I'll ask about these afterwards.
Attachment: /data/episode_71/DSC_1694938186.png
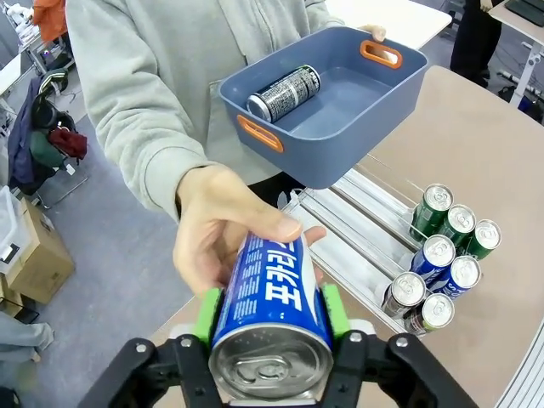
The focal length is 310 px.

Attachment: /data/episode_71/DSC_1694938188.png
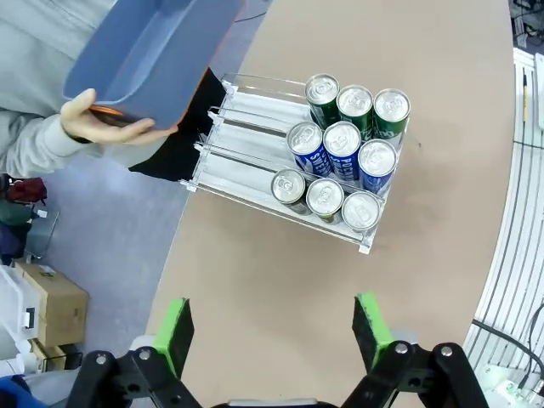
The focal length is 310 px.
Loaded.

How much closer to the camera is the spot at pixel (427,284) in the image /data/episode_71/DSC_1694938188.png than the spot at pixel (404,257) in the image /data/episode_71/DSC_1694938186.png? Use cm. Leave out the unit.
8.2
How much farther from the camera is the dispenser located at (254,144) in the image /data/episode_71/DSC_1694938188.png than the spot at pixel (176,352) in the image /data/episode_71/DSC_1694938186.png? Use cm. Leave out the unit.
49.4
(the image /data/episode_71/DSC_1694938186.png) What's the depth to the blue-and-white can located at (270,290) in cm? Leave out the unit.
11.9
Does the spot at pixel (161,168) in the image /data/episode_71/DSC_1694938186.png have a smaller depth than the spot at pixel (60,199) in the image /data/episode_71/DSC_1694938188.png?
Yes
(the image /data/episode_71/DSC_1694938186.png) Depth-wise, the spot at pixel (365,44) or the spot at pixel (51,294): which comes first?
spot at pixel (365,44)
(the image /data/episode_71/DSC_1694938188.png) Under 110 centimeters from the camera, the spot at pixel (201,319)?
Yes
